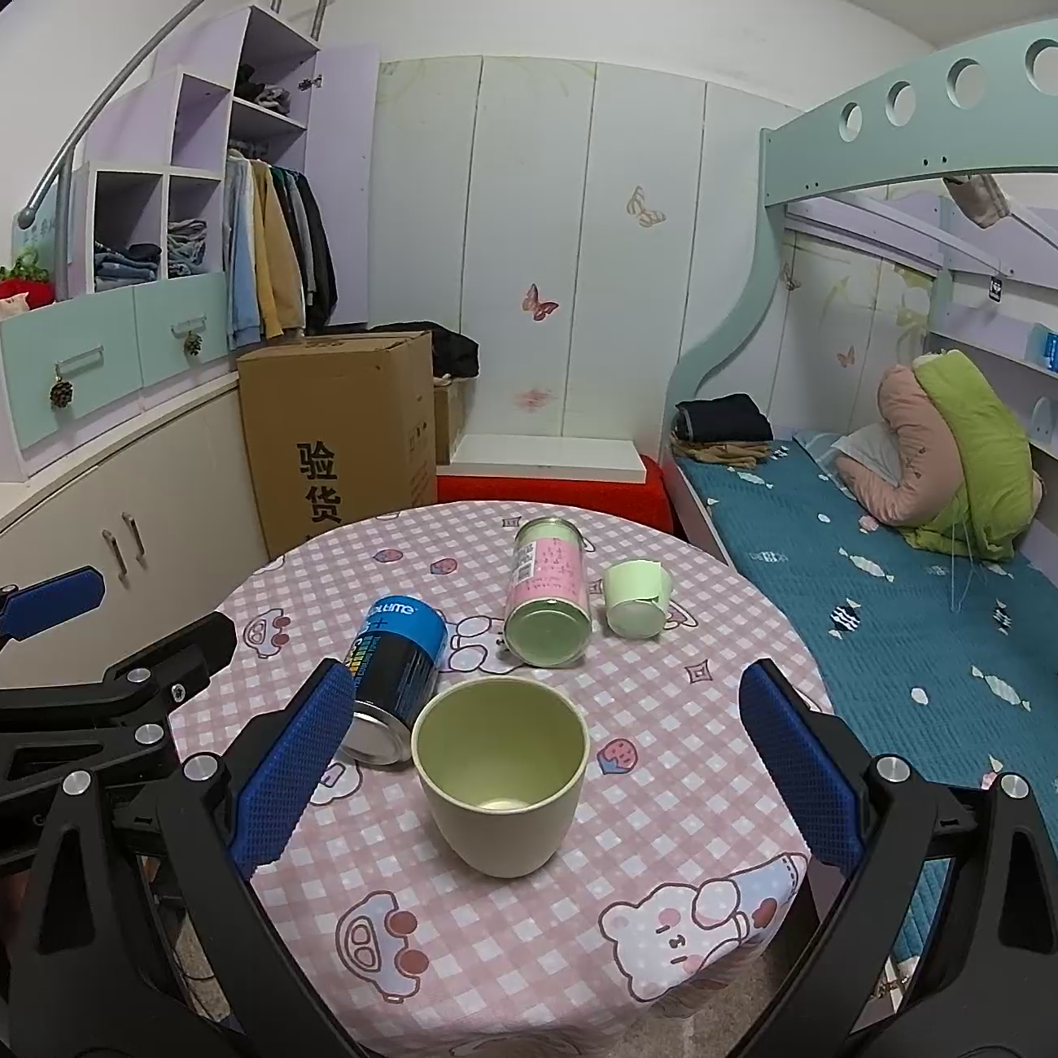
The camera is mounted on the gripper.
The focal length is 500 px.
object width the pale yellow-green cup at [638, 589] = 2.2 in.
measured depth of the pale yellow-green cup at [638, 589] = 15.8 in.
